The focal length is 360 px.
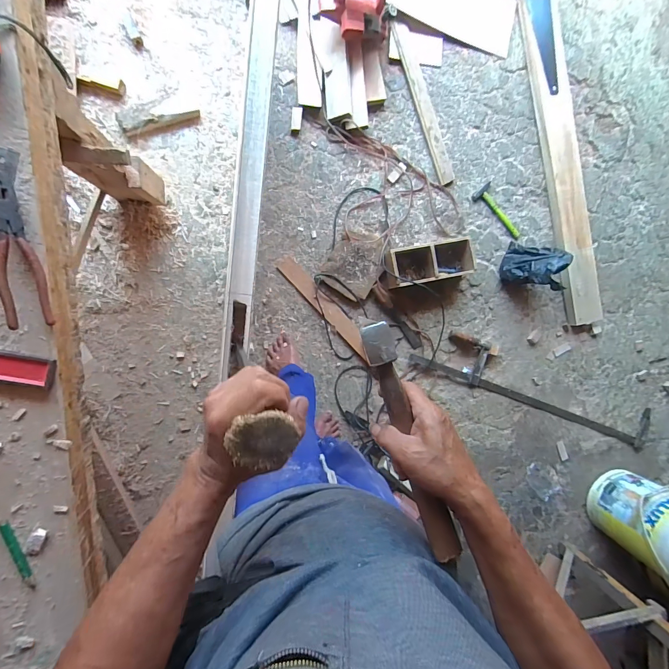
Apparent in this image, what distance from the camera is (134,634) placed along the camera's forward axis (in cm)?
29.0

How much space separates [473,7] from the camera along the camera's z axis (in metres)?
1.292

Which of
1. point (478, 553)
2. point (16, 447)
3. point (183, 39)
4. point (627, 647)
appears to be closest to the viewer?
point (478, 553)

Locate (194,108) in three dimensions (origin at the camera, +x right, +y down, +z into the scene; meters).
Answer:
(-0.440, -0.712, 1.125)

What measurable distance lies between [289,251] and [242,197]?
75.0 centimetres

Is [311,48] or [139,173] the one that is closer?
[139,173]

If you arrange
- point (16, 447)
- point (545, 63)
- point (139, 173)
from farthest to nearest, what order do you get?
1. point (545, 63)
2. point (139, 173)
3. point (16, 447)

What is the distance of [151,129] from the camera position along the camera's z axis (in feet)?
3.606

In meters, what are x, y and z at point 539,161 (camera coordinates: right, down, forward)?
(0.770, -0.648, 1.342)

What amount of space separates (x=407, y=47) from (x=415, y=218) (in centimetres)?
57.2

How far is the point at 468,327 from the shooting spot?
134.4 centimetres

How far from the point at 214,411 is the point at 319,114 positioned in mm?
1203

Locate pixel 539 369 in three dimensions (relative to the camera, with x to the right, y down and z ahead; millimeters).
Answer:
(798, 137, 1391)

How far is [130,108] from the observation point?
108.2 cm

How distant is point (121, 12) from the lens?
3.547 feet

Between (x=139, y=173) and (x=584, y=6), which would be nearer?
(x=139, y=173)

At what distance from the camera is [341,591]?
0.966 feet

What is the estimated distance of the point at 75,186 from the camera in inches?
42.21

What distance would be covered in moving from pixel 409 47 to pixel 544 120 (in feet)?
1.838

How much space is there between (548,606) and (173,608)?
0.334 m

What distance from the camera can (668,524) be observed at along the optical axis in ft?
3.905

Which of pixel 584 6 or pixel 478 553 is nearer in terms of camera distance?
pixel 478 553

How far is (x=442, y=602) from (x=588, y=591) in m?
1.658
